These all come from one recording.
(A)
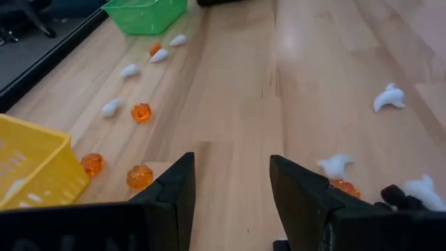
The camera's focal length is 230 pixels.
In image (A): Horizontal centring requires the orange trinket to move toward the right.
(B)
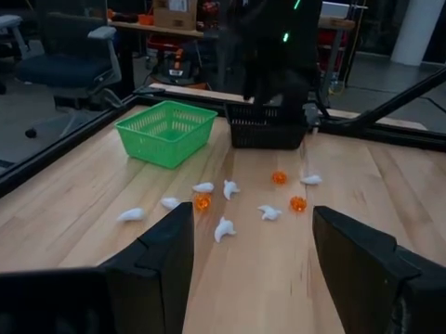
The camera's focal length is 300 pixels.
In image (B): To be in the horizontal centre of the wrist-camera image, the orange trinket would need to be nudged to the left.
